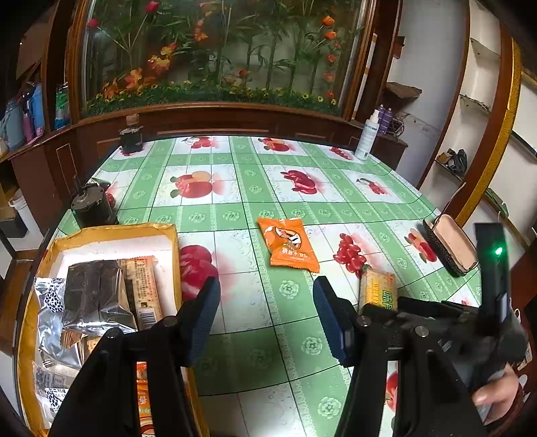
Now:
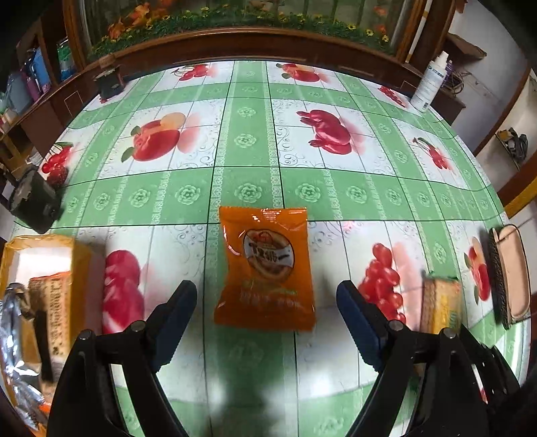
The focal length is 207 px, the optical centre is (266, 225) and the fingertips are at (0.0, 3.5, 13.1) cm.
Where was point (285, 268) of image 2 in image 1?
[297, 244]
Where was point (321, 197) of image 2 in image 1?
[305, 215]
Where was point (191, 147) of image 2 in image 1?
[223, 192]
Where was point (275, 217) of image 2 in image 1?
[286, 223]
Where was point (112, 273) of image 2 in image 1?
[186, 258]
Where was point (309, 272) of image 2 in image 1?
[310, 245]
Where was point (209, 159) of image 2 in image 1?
[238, 198]
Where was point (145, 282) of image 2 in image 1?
[216, 260]
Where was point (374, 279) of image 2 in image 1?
[344, 248]
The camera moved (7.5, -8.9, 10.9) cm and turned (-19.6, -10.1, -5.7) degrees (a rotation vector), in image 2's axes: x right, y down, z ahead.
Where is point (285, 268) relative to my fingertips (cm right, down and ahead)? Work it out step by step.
Same point in image 1: (297, 244)
Lens distortion: small
Corrected for the turn = (297, 244) rotated by (19.6, 10.1, 5.7) degrees = (339, 176)
Parallax in y = 176 - 268 = -92 px
Pixels from centre = 176 - 225 = -49 px
Depth = (focal length · move down - pixels from centre · move ahead) / parallax = (207 · (-8.9) - (-49) · 10.9) / (-92) = (-1842.3 - (-534.1)) / (-92) = -1308.2 / (-92) = 14.2 cm
Right of the camera = (x - centre x) · depth / focal length = (285 - 266) · 14.2 / 207 = 1.3 cm
Down from the camera = (y - centre y) · depth / focal length = (268 - 225) · 14.2 / 207 = 2.9 cm
Offset = (right, down, depth) - fingertips = (1.3, 2.9, 14.2) - (0.0, 3.5, 13.1) = (1.3, -0.6, 1.1) cm
Would the fingertips close on that exact spot? maybe
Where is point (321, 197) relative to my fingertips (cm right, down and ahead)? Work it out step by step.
Same point in image 1: (305, 215)
Lens distortion: small
Corrected for the turn = (305, 215) rotated by (19.6, 10.1, 5.7) degrees = (354, 144)
Parallax in y = 144 - 197 = -53 px
Pixels from centre = 144 - 225 = -81 px
Depth = (focal length · move down - pixels from centre · move ahead) / parallax = (207 · (-8.9) - (-81) · 10.9) / (-53) = (-1842.3 - (-882.9)) / (-53) = -959.4 / (-53) = 18.1 cm
Right of the camera ≈ 5.0 cm
Down from the camera ≈ -2.5 cm
Offset = (right, down, depth) - fingertips = (5.0, -2.5, 18.1) - (0.0, 3.5, 13.1) = (5.0, -6.0, 5.0) cm
Would the fingertips close on that exact spot? no
